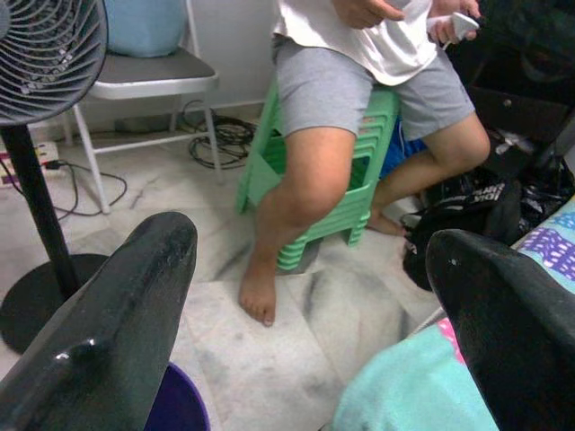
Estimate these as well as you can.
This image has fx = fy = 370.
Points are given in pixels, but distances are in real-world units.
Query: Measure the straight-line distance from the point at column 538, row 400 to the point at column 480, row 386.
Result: Straight-line distance, the point at column 538, row 400 to the point at column 480, row 386: 1.8 cm.
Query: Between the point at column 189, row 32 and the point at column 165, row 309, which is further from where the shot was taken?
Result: Of the point at column 165, row 309 and the point at column 189, row 32, the more remote from the camera is the point at column 189, row 32.
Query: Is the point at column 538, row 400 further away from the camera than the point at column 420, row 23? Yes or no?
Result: No.
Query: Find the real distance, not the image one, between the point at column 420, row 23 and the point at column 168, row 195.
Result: The Euclidean distance from the point at column 420, row 23 to the point at column 168, row 195 measures 89.5 cm.
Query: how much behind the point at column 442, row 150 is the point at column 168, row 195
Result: The point at column 168, row 195 sits deeper in the scene than the point at column 442, row 150, by 31.6 cm.
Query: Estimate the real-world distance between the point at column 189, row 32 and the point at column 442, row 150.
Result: Between the point at column 189, row 32 and the point at column 442, row 150, the distance is 85.0 cm.
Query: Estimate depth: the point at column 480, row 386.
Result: Along the camera's viewing axis, the point at column 480, row 386 is 8.0 cm out.
